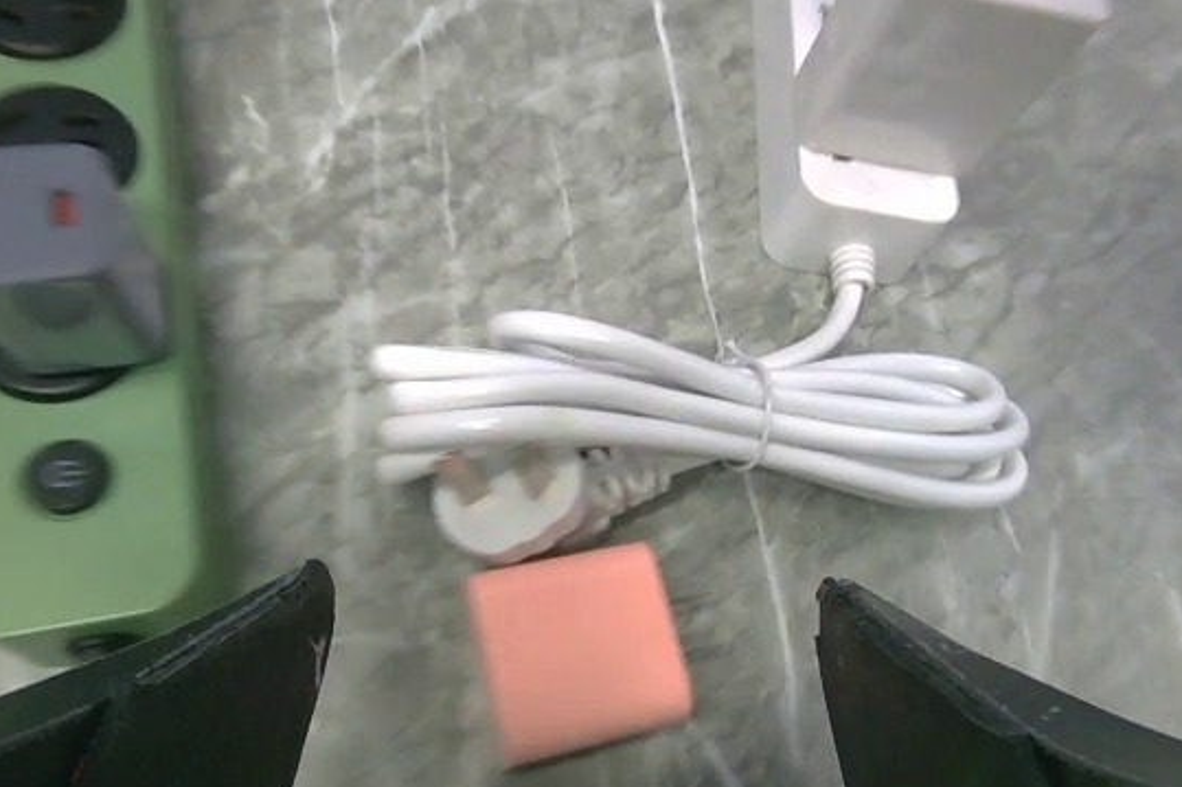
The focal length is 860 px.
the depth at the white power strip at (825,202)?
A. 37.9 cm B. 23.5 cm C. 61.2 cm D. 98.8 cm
B.
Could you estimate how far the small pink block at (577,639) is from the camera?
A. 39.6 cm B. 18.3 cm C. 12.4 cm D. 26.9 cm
B.
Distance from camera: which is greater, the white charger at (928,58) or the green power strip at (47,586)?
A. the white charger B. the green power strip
A.
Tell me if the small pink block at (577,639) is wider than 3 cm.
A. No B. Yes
B.
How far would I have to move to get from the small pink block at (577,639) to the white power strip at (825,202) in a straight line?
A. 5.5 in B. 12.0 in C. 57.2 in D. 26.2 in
A.
